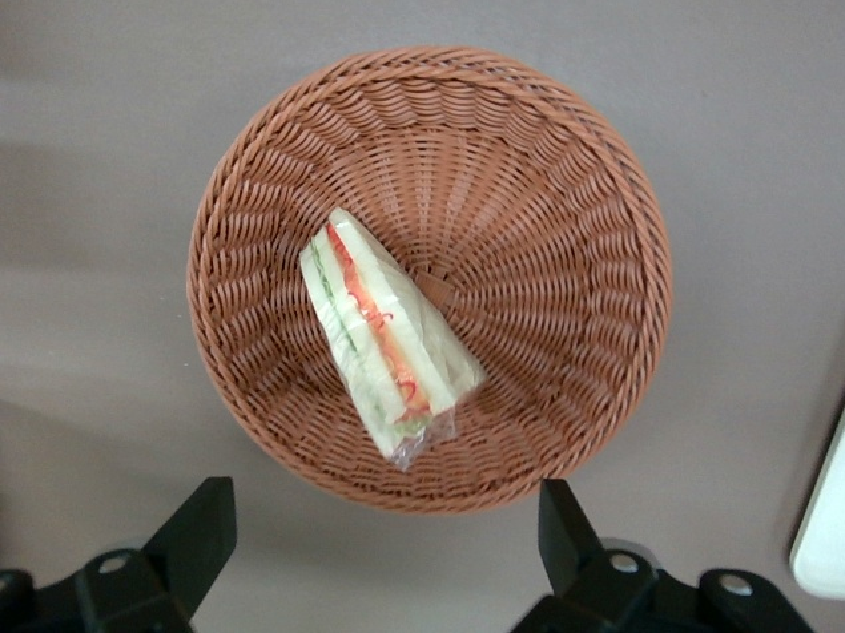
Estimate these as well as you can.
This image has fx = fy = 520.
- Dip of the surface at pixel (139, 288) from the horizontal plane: 0°
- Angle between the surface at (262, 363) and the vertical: 31°
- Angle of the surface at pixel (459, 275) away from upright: 83°
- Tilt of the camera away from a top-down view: 17°
